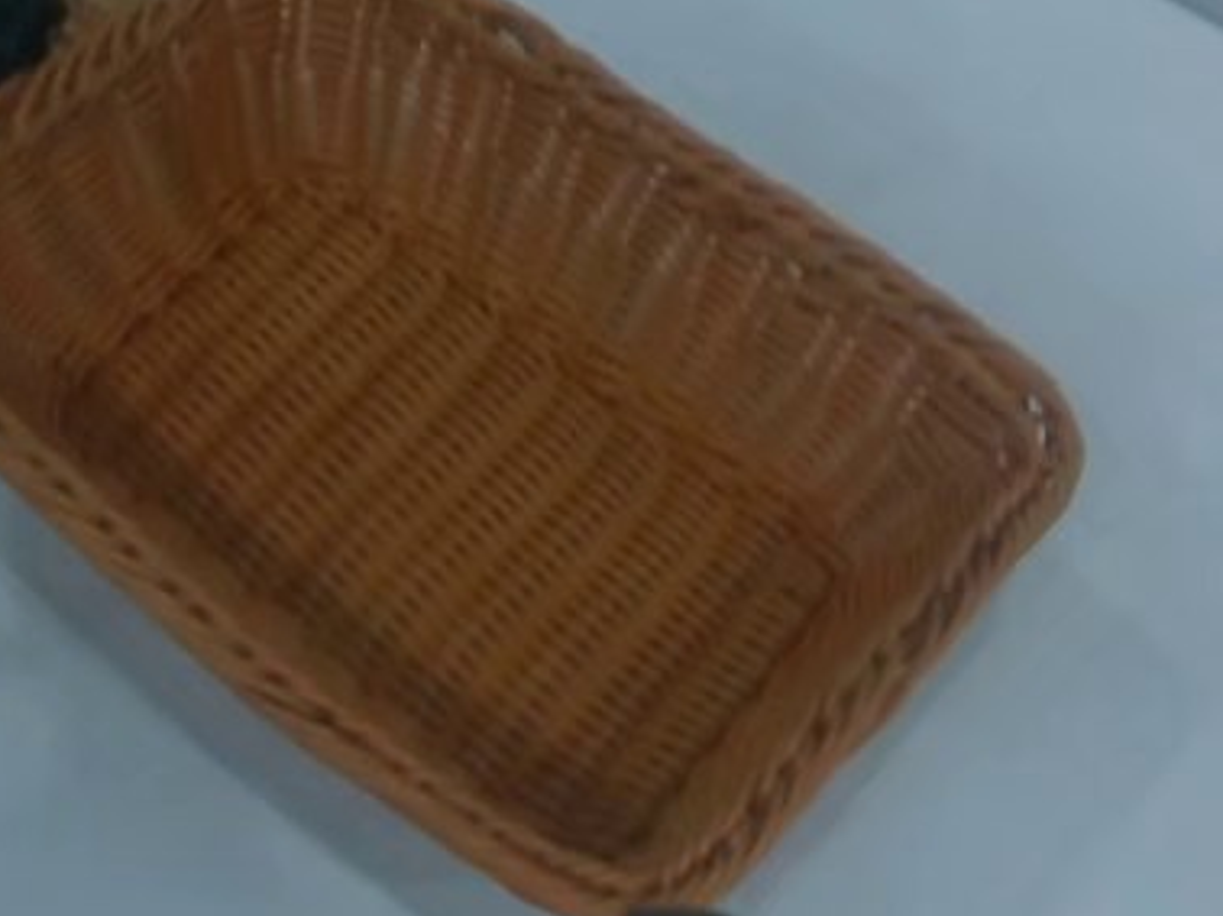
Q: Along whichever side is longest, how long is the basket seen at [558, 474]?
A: 29.0 cm
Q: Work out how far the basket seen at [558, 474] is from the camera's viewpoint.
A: 59.4 cm
